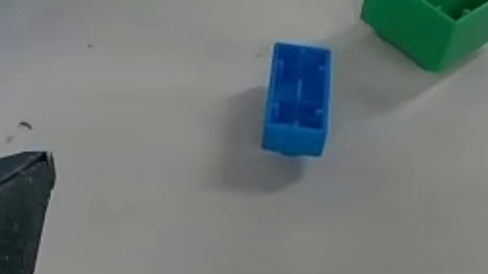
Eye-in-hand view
In a horizontally flipped copy of this photo, which side of the green block seen at (x=438, y=0) would the small blue block seen at (x=300, y=88) be on: right or left? right
Looking at this photo, which side of the small blue block seen at (x=300, y=88) holds the green block seen at (x=438, y=0), left or right? right
A scanner reads this picture one horizontal line at a time, beginning with the bottom line. Which of the green block seen at (x=438, y=0) or the small blue block seen at (x=300, y=88) does it reach first? the small blue block
